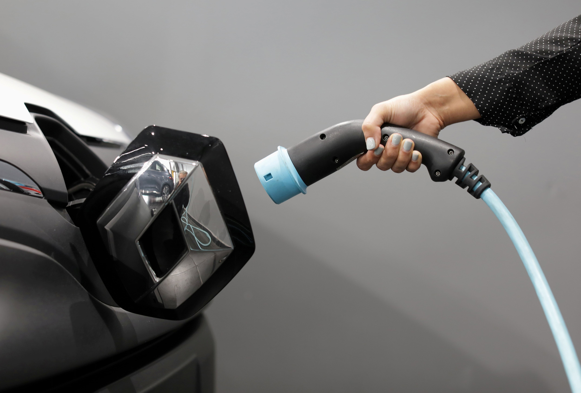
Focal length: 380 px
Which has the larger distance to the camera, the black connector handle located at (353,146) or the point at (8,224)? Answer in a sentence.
The black connector handle located at (353,146) lies farther out.

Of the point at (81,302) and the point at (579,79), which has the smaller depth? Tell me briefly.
The point at (81,302), by the look of it.

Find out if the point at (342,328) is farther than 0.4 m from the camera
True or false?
true

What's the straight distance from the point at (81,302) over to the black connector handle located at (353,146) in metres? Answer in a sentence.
It's about 0.320 m.

